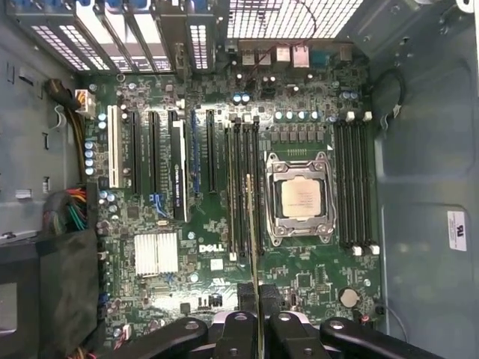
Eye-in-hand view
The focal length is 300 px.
To centre the ribbed silver heat sink at column 156, row 253 in a zoomed-in view, which direction should the view window pan, left or right?
Answer:
Left
Where, right or left, would the ribbed silver heat sink at column 156, row 253 be in a top-bottom flipped copy of the picture?
Answer:
Left
